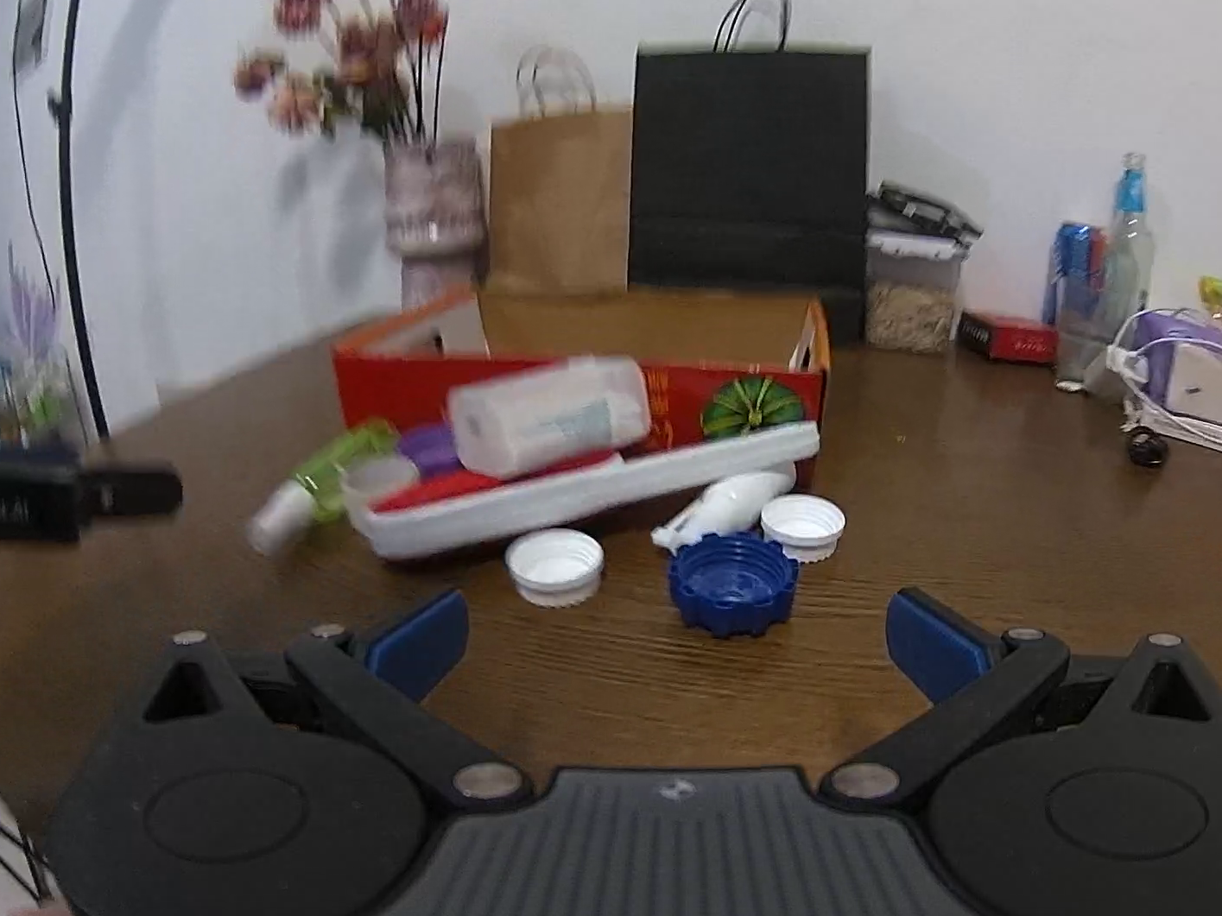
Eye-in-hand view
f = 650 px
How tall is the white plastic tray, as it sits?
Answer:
4.1 centimeters.
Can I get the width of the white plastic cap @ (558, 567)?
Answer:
4.1 centimeters.
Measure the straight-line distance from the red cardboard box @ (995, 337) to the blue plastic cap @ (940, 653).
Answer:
61.2 centimeters.
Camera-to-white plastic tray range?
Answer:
29.1 centimeters.
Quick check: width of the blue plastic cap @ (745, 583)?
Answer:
5.1 centimeters.
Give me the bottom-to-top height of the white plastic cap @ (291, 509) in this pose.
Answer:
2.8 centimeters.
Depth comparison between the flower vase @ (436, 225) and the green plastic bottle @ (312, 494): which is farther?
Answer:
The flower vase.
